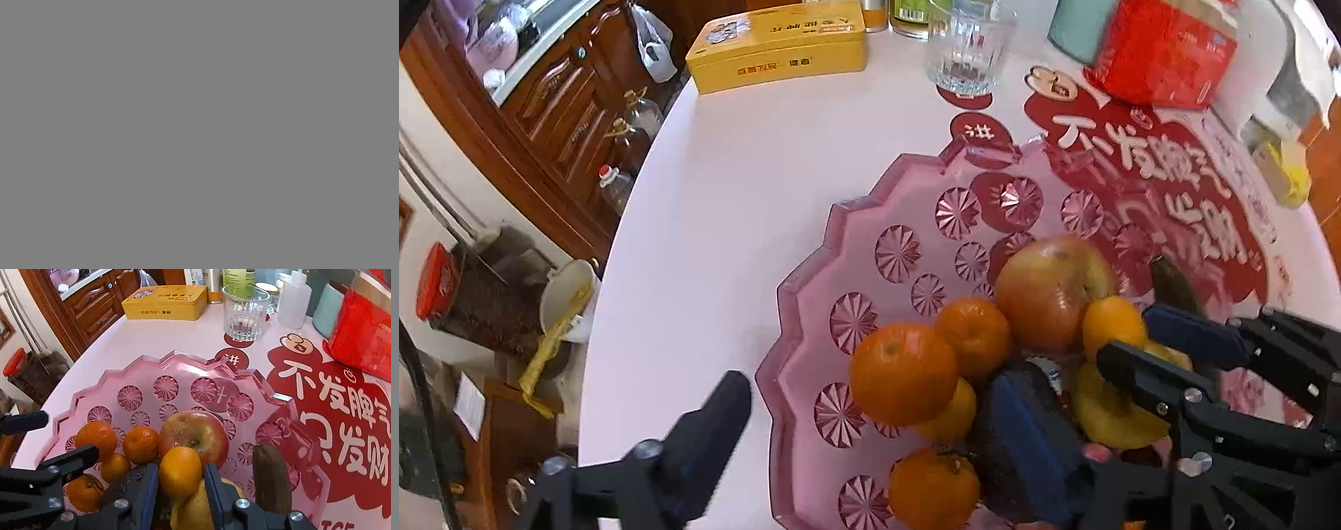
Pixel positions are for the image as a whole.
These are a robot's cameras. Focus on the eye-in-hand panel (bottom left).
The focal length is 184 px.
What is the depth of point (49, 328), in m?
0.796
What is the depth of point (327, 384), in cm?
22.9
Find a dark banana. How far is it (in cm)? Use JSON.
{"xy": [270, 478], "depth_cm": 11.8}
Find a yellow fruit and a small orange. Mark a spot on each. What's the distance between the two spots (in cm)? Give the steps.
Yellow fruit: pixel (195, 520), depth ≈ 11.0 cm
Small orange: pixel (180, 472), depth ≈ 11.2 cm
Gap in the image plane ≈ 3.6 cm
Depth gap = 11.2 − 11.0 = 0.2 cm
Total distance = √(gap in the image plane² + depth gap²) = √(3.6² + 0.2²) = 3.6 cm
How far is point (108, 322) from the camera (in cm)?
116.3
